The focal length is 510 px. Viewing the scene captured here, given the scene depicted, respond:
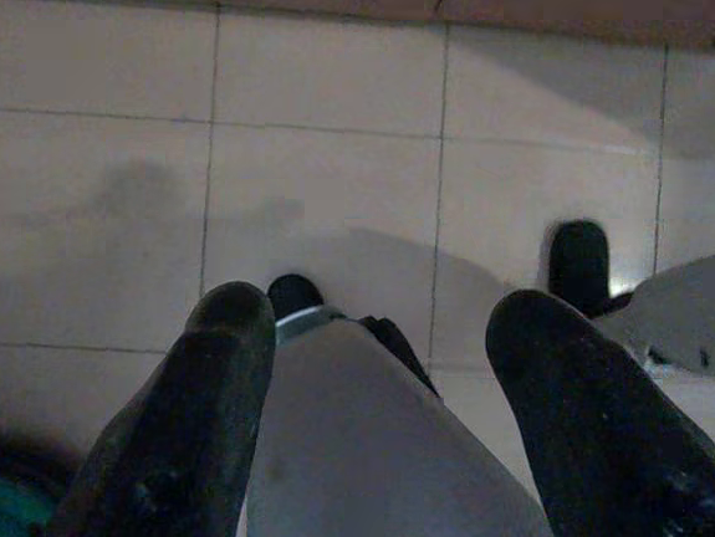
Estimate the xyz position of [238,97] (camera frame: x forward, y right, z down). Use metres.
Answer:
(0.598, -0.142, -0.203)

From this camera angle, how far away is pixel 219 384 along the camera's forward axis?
0.07 meters

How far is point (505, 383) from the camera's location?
9.8 centimetres

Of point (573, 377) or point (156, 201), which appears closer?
point (573, 377)

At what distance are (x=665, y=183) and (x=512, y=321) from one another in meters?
0.66

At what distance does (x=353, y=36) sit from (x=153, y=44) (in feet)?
0.78

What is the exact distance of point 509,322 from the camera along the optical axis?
0.10 m

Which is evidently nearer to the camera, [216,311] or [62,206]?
[216,311]

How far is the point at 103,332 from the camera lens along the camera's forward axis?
598 millimetres

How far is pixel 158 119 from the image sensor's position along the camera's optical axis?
0.60 m

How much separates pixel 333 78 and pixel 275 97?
74 mm

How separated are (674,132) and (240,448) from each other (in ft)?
2.37

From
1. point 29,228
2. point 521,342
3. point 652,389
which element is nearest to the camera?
point 652,389

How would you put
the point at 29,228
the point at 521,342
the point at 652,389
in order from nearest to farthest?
the point at 652,389 → the point at 521,342 → the point at 29,228

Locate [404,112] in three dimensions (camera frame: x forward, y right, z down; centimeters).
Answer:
(61.5, 5.7, -19.0)

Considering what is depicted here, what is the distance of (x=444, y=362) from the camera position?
0.62 meters

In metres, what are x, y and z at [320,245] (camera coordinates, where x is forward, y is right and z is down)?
(0.616, -0.046, -0.028)

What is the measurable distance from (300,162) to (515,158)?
26.5cm

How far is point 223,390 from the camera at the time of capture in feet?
0.22

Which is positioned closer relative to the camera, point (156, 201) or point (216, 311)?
point (216, 311)

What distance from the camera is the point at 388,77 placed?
2.007 feet

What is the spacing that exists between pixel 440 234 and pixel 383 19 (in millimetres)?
269

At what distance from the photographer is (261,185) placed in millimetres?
610
